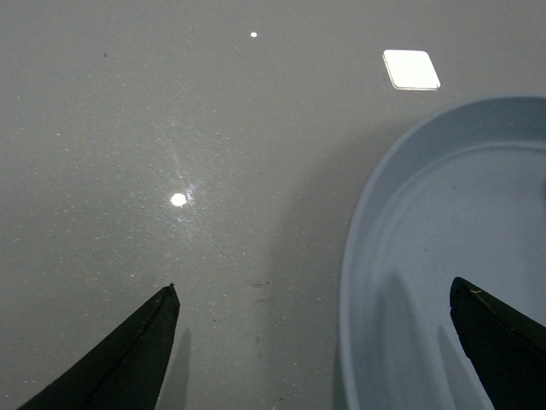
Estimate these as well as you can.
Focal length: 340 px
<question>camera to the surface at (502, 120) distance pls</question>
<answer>The surface at (502, 120) sits 15.2 centimeters from the camera.</answer>
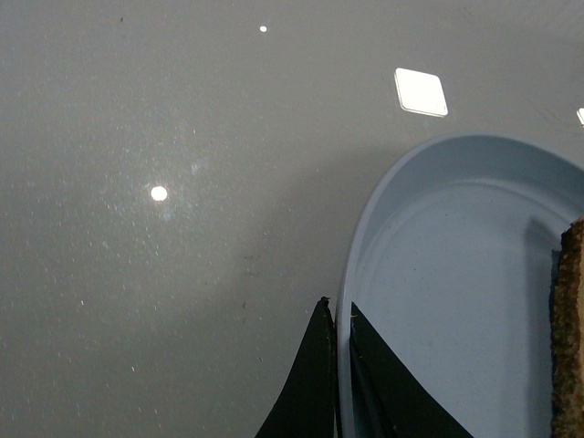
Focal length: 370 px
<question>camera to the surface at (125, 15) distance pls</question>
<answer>The surface at (125, 15) sits 17.8 centimeters from the camera.</answer>
